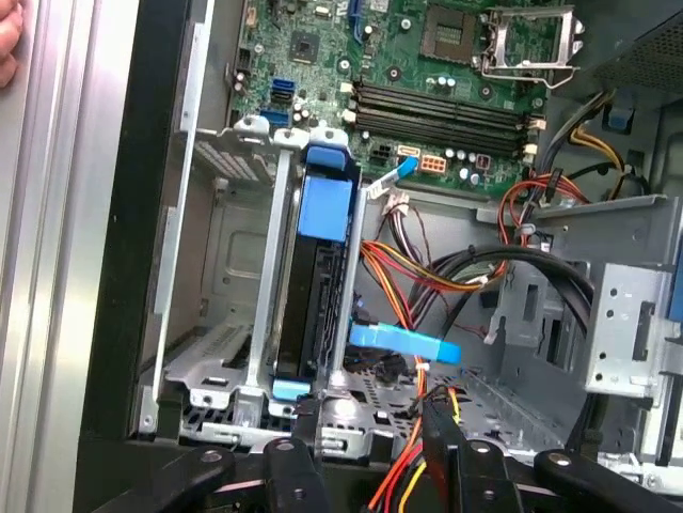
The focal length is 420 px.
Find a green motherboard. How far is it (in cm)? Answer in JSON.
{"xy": [333, 47], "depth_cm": 32.6}
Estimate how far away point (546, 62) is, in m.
0.33
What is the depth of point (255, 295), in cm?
34.3
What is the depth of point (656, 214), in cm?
21.1
